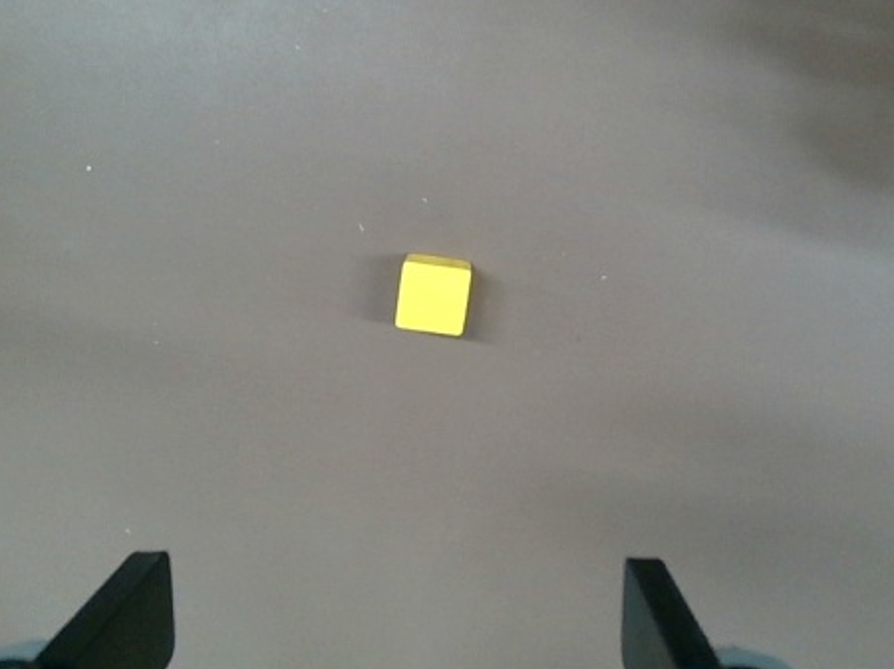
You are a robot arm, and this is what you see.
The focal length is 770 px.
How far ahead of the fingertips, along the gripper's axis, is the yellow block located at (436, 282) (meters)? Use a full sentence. The gripper's remaining advance to be level with the yellow block located at (436, 282) is 0.399 m.
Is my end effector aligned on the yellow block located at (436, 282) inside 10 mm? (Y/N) N.
